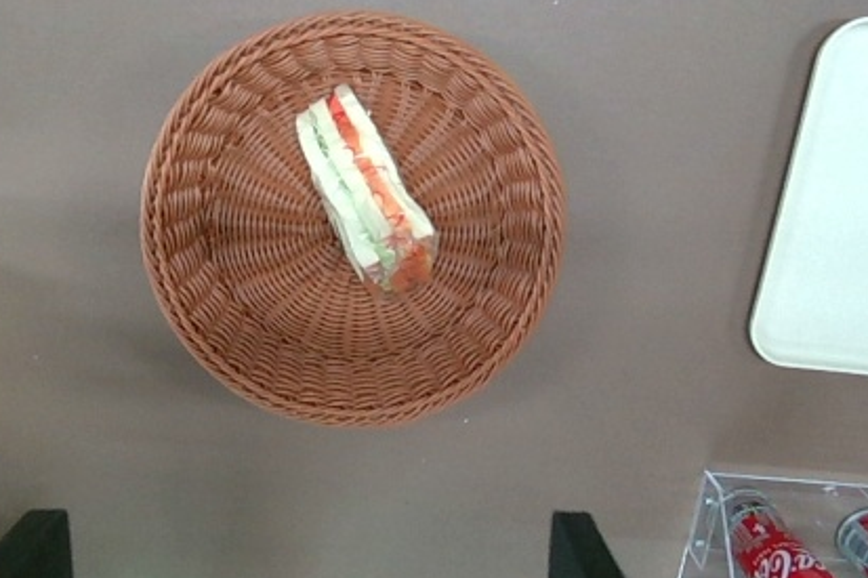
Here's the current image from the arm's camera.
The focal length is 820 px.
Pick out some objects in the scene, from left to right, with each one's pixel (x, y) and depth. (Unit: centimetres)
- brown wicker basket: [244, 263], 61.5 cm
- wrapped sandwich: [387, 238], 49.1 cm

